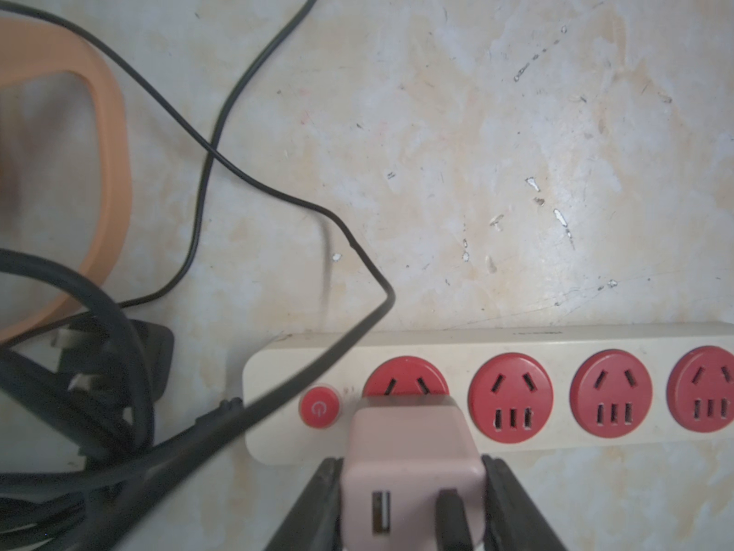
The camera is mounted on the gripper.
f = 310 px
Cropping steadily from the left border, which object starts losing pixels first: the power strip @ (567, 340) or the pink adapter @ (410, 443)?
the pink adapter
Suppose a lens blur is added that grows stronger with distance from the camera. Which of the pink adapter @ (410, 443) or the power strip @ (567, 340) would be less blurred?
the pink adapter
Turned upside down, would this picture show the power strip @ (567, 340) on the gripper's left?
yes
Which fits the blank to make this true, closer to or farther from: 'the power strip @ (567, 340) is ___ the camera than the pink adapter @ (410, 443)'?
farther from
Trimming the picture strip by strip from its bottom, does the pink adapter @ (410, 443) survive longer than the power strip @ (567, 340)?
no
